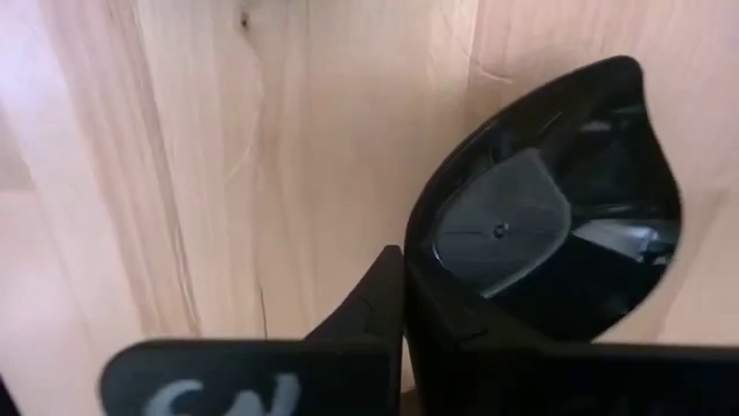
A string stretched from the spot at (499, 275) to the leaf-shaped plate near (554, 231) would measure 2.0 centimeters.
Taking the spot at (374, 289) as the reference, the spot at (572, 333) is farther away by 3.5 centimeters.
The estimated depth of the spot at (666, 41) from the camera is 10.7 centimeters.
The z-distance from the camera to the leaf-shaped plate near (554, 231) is 10.5 centimeters.
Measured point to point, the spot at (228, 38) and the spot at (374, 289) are 8.2 centimeters apart.
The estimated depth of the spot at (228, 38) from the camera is 10.6 centimeters.
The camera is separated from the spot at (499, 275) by 10.7 centimeters.
